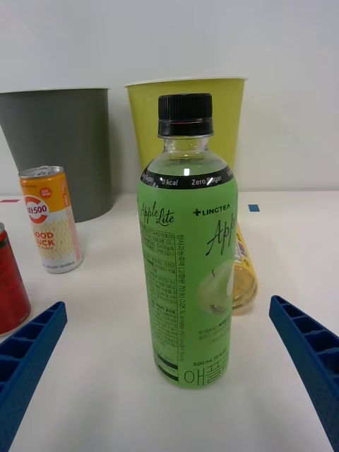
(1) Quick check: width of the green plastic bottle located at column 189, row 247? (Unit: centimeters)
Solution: About 5.9 cm.
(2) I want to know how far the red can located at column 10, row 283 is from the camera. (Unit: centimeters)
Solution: About 26.5 cm.
